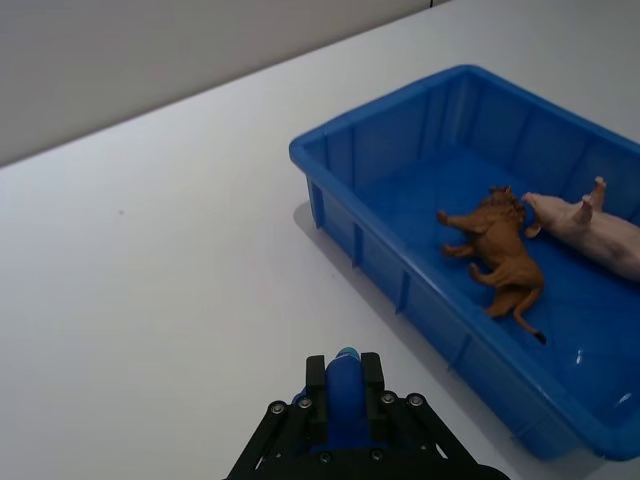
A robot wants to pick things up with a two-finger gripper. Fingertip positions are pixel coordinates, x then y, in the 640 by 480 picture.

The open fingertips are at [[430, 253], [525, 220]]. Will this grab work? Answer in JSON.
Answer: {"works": false, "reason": "blocked"}

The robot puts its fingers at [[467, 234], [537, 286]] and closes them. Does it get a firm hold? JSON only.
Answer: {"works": false, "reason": "too_narrow"}

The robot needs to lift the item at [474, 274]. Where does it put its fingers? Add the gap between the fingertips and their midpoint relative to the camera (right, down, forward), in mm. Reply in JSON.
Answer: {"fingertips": [[433, 270], [535, 255]], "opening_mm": 72, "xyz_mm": [111, 20, 267]}

